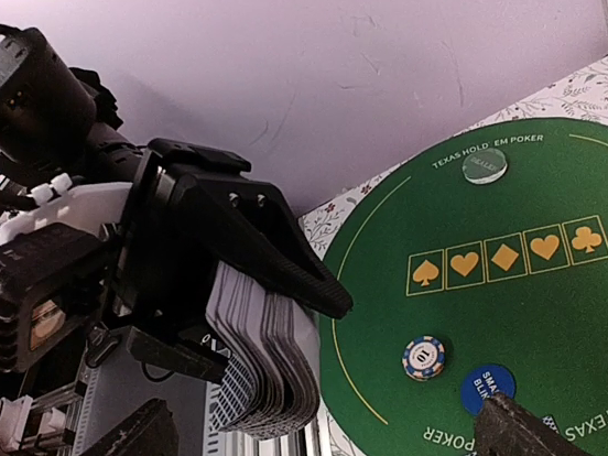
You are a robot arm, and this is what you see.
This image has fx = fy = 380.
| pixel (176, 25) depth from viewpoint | 18.8 inches |
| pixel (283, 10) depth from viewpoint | 18.7 inches |
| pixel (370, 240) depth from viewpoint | 19.1 inches |
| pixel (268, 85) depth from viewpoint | 21.5 inches |
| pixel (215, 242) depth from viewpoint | 5.4 inches |
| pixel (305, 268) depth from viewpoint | 6.2 inches |
